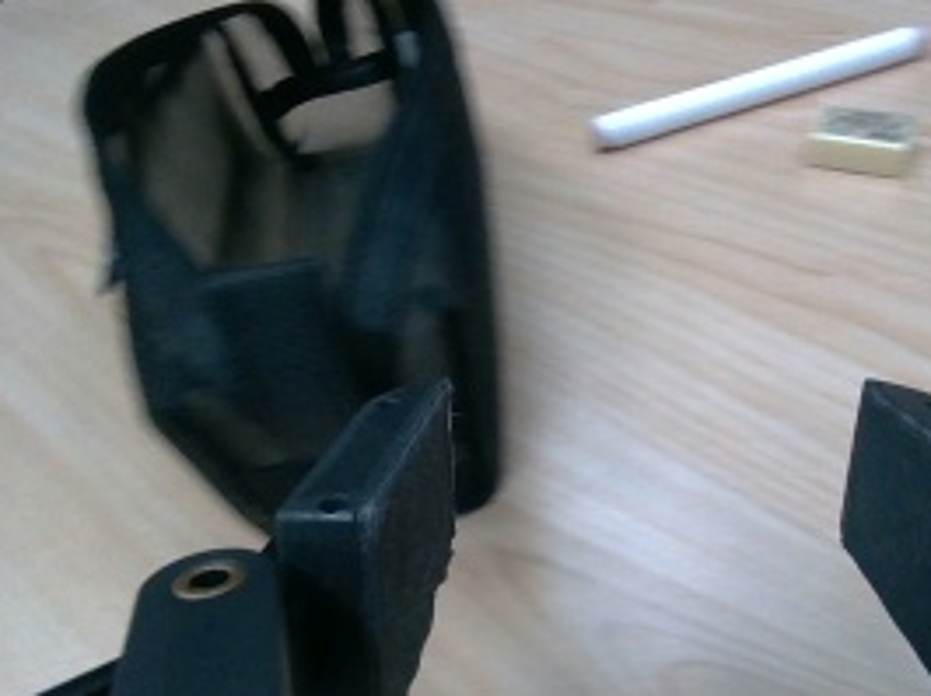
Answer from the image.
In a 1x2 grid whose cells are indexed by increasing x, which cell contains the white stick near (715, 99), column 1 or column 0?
column 1
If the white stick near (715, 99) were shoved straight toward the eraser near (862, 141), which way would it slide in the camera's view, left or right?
right
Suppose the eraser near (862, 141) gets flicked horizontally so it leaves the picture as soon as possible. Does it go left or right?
right
